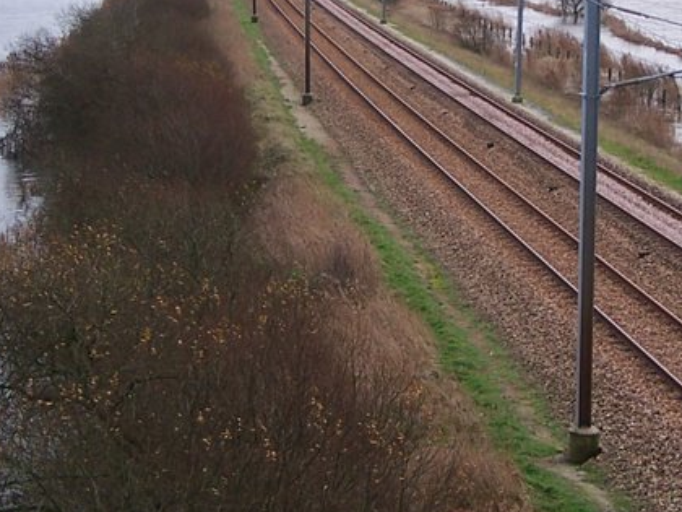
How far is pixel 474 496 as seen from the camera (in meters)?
13.0

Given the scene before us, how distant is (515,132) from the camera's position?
33245 millimetres

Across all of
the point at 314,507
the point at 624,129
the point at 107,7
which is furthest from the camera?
the point at 107,7

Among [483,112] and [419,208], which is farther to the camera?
[483,112]

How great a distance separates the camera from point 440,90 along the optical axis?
40094 millimetres

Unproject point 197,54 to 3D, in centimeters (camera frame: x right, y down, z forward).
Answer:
(-382, -537, 3712)

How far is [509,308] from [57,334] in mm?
7390

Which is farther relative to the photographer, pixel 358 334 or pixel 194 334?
pixel 358 334

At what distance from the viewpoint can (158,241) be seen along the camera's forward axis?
17.4 m

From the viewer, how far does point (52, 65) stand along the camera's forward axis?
116 feet

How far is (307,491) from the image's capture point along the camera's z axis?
9748 millimetres

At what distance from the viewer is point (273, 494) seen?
9667 millimetres

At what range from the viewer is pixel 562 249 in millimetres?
22397

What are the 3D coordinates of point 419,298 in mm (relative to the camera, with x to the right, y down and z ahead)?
(1159, 611, 20418)

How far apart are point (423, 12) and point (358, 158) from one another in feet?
144

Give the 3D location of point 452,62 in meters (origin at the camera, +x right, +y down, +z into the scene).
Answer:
(3.92, -6.83, 48.66)

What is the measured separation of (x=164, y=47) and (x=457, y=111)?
308 inches

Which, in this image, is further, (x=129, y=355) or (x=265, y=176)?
(x=265, y=176)

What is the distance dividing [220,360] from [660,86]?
37214mm

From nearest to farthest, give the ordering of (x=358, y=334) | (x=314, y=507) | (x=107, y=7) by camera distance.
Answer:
(x=314, y=507)
(x=358, y=334)
(x=107, y=7)

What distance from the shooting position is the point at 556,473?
1452 cm

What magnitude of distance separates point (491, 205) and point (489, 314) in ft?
19.7

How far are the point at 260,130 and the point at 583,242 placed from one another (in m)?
17.9
